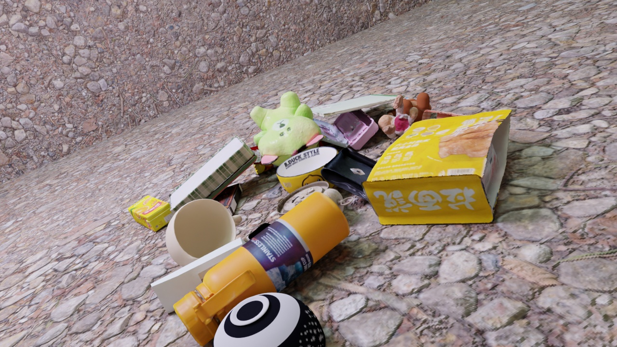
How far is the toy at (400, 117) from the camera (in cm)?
92.1
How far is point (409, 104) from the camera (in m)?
0.959
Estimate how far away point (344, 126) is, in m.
0.976
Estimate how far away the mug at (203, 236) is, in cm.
69.9
